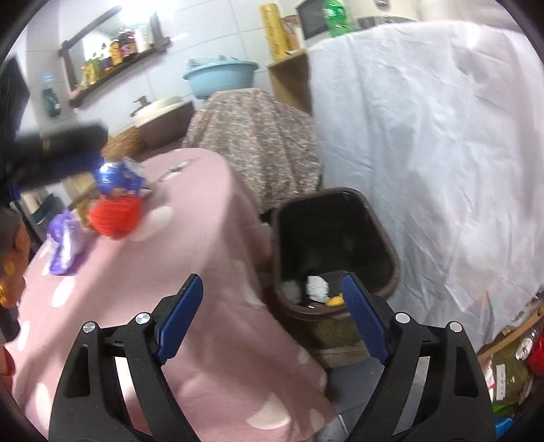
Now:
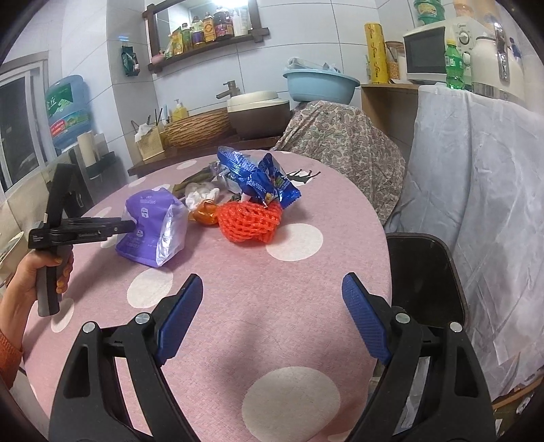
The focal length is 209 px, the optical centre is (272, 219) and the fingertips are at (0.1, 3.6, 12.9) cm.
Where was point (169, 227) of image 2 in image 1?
[67, 238]
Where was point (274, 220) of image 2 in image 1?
[122, 208]
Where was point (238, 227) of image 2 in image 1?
[101, 222]
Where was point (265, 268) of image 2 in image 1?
[129, 251]
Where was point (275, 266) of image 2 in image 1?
[131, 247]
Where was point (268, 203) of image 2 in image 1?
[118, 196]
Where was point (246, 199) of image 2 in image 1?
[104, 198]
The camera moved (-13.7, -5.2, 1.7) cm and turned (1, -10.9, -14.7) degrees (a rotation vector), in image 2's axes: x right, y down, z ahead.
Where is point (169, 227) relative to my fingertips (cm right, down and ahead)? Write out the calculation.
Match in image 1: (67, 238)
Lens distortion: too large to triangulate
Depth by eye ~ 23.4 cm
Right of the camera ~ -12.6 cm
Down from the camera ~ 1.0 cm
Offset = (right, down, depth) - fingertips = (-12.6, 1.0, 23.4) - (0.1, 3.6, 12.9) = (-12.7, -2.6, 10.5) cm
Between the fingers? no
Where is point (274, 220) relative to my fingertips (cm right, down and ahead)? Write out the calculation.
Match in image 1: (122, 208)
Lens distortion: too large to triangulate
Depth by eye ~ 22.7 cm
Right of the camera = (x - centre x) * depth / focal length = (274 - 272) * 22.7 / 209 = 0.2 cm
Down from the camera = (y - centre y) * depth / focal length = (220 - 219) * 22.7 / 209 = 0.1 cm
Offset = (right, down, depth) - fingertips = (0.2, 0.1, 22.7) - (0.1, 3.6, 12.9) = (0.1, -3.5, 9.8) cm
Between the fingers? no
